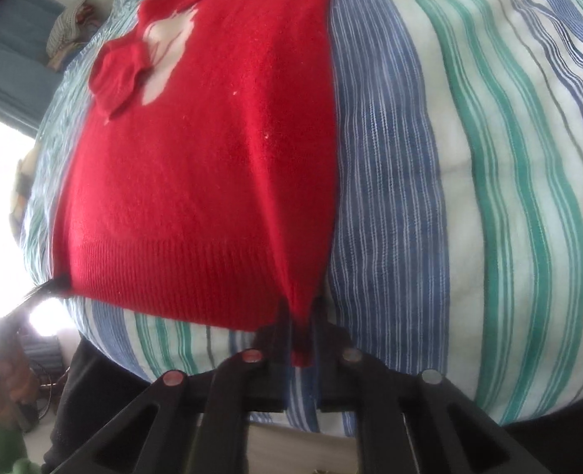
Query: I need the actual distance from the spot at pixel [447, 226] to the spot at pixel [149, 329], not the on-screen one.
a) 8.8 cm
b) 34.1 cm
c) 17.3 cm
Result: c) 17.3 cm
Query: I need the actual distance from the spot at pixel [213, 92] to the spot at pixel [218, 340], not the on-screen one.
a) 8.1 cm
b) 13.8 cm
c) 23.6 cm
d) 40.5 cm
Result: b) 13.8 cm
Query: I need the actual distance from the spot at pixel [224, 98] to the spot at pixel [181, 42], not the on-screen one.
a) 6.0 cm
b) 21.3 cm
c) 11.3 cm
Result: c) 11.3 cm
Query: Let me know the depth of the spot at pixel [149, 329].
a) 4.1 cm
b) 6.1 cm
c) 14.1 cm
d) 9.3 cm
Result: c) 14.1 cm
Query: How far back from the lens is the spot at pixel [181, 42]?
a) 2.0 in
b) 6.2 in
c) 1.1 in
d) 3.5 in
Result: b) 6.2 in
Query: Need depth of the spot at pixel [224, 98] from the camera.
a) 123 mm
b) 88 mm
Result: a) 123 mm
